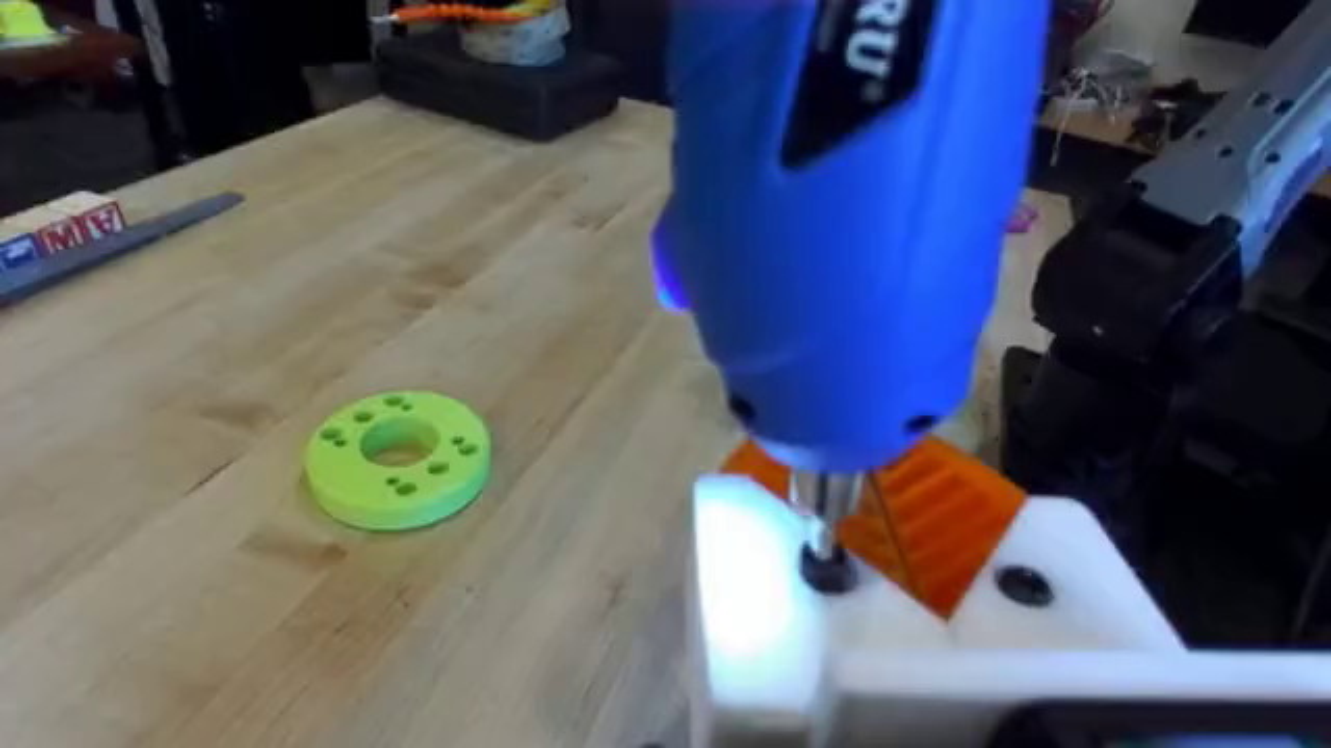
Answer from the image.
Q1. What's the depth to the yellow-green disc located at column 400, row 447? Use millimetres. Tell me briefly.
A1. The yellow-green disc located at column 400, row 447 sits 403 mm from the camera.

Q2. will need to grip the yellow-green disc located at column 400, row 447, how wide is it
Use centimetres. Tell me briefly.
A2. For the yellow-green disc located at column 400, row 447, the width is 8.8 cm.

